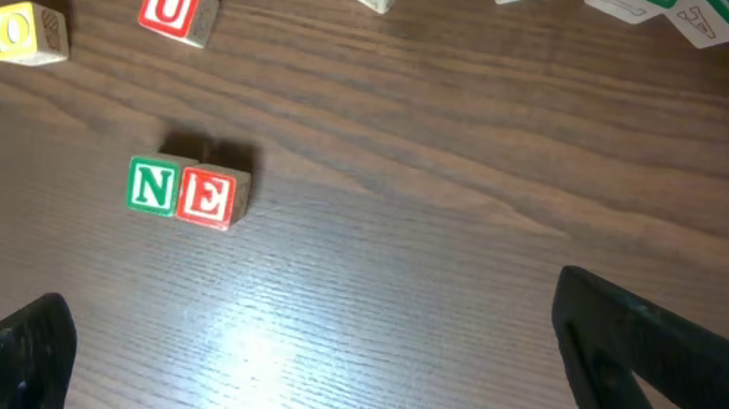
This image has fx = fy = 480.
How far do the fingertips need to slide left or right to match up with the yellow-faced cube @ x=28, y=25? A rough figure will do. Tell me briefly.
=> Roughly 158 mm left for the yellow-faced cube @ x=28, y=25.
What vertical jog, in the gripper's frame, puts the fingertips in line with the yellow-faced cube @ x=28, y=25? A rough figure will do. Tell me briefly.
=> You need 22 mm up.
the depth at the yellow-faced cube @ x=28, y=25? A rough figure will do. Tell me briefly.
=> It's roughly 273 mm from the lens.
